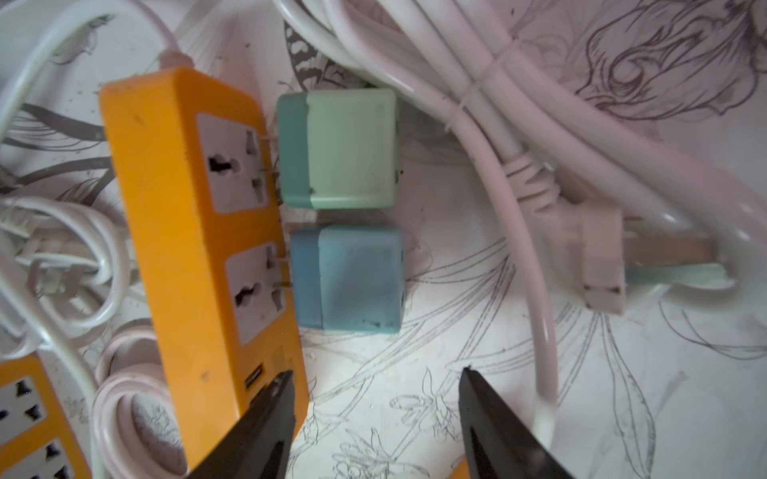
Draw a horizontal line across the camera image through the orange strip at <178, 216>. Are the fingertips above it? No.
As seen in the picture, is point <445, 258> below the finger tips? No.
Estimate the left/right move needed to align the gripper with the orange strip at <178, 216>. It comes to 7 centimetres left.
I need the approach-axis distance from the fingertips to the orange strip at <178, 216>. 2 centimetres forward.
